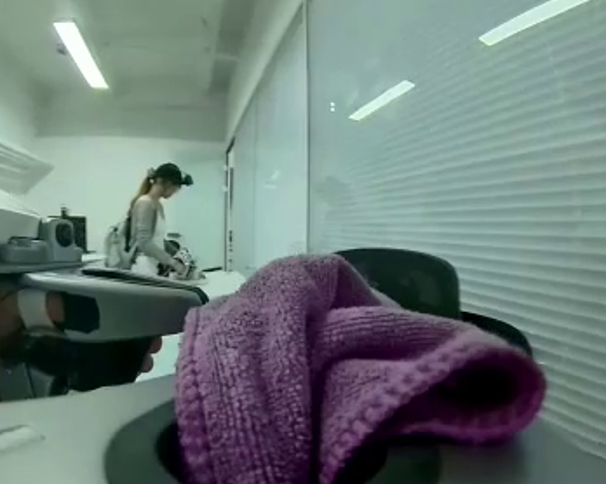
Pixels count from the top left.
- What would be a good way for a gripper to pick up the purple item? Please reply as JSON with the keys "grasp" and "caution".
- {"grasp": "pinch a raised fold near the top of the cloth and lift straight up", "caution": "it is soft and will change shape, so close firmly enough that the fabric does not slip"}
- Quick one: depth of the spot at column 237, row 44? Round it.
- About 2.8 metres from the camera.
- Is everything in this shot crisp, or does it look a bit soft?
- It looks somewhat soft, with the background blurrier than the foreground.
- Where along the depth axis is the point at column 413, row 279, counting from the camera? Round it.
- The depth is 0.5 metres.
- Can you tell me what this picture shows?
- A crumpled purple cloth lies in the foreground beside a grey device held by a hand, while a person in a dark cap with a backpack stands further back in a room with blinds along one side.
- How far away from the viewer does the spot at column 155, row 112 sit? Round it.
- The depth is 3.6 metres.
